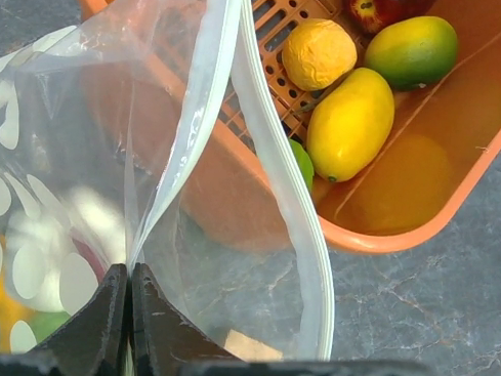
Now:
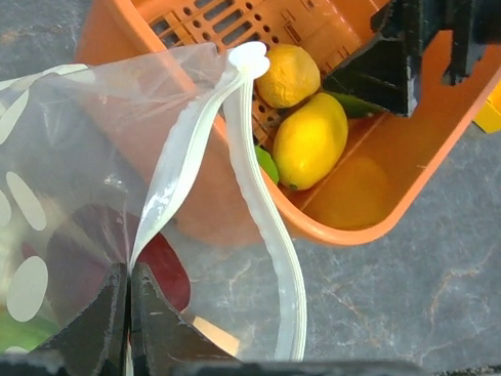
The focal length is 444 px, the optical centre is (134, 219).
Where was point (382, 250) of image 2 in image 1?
[450, 237]
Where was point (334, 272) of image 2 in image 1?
[392, 266]
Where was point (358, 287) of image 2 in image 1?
[422, 281]
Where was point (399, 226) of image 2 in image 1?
[468, 207]
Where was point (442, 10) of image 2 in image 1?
moved
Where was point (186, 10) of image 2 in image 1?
out of view
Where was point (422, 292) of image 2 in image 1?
out of view
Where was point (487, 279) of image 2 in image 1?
out of view
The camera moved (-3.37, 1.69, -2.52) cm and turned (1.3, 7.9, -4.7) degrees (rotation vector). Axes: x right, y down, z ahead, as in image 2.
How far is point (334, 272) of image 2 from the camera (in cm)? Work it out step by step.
Match in image 1: (392, 266)
Lens distortion: small
Corrected for the turn = (392, 266) rotated by (-1.3, -7.9, 4.7) degrees = (312, 290)
Disparity in x = 312 - 334 = -22 px
Pixels from centre = 312 - 134 = 178 px
Depth = (focal length * move right - pixels from centre * move ahead) / disparity = (444 * (-3.37) - 178 * (-2.52)) / (-22) = (-1496.28 - (-448.56)) / (-22) = -1047.72 / (-22) = 47.6 cm
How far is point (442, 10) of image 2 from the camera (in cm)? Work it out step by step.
Match in image 1: it moved, so can't triangulate
Depth ≈ 28.0 cm
